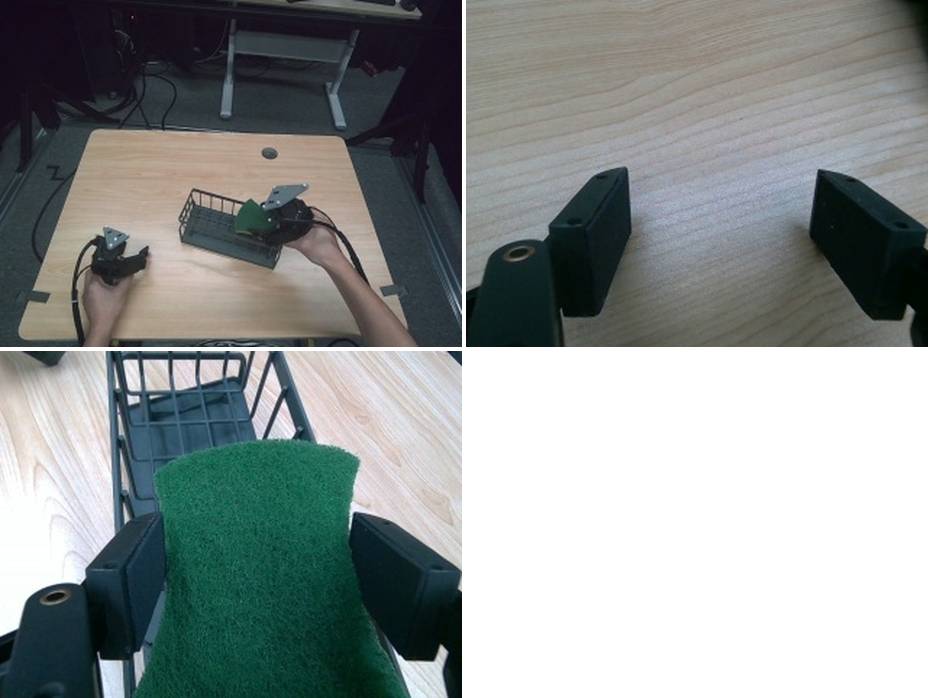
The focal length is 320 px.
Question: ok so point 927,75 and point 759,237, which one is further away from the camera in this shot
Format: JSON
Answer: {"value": "point 927,75"}

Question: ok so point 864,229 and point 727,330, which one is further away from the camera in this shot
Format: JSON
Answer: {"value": "point 727,330"}

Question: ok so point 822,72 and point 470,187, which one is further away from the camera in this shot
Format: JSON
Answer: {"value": "point 822,72"}

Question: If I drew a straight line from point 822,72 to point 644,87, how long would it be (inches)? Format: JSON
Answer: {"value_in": 3.3}

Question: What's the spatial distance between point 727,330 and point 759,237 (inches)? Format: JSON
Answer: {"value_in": 1.2}

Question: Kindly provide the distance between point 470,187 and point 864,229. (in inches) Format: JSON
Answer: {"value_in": 5.1}

